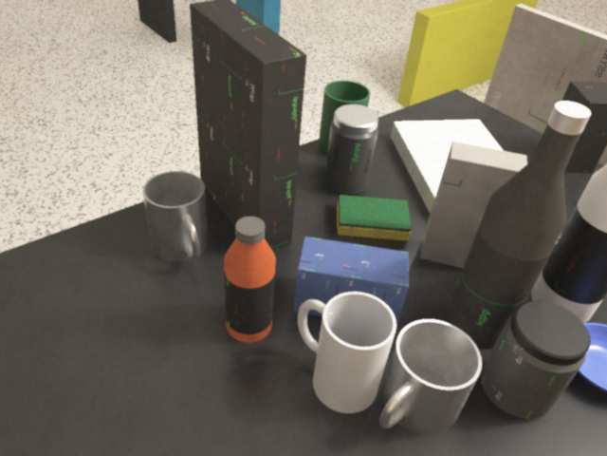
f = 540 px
Question: how far is it the sponge @ <374, 218> to the spot at <377, 147>
(in centimetres) Reply in plain English.
Answer: Somewhere around 23.2 cm.

Question: Tell me how far it is between the spot at <361, 72> and the mug @ <343, 363>. (in centimetres) Reply in plain English.
Answer: My estimate is 241.0 cm.

Question: The sponge @ <374, 218> and the bottle @ <517, 233>: which of them is farther from the lens? Reply in plain English.
Answer: The sponge lies farther out.

Question: camera distance: the spot at <301, 202> less than the mug @ <343, 363>?
Answer: no

